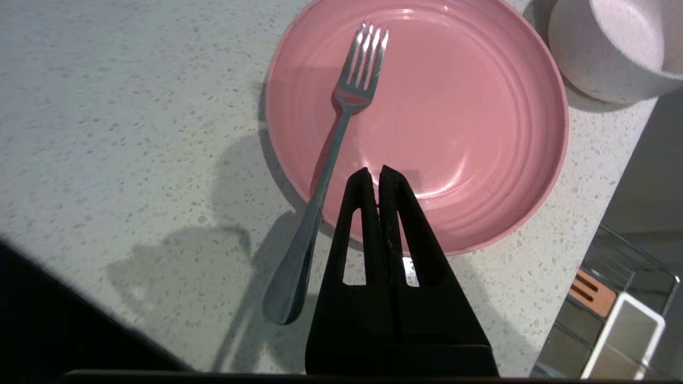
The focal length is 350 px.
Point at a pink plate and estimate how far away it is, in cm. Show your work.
Position in the image: (459, 106)
Edges: (268, 128), (568, 128)
Apparent size = 568 − 268 = 300 px
Real size ≈ 17.9 cm
Distance from the camera = focal length × real size / apparent size = 350 × 17.9 / 300 = 20.9 cm
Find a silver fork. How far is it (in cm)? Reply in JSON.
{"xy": [333, 154], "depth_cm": 20.0}
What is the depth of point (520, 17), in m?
0.22
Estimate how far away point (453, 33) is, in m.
0.24
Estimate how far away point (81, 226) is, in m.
0.20
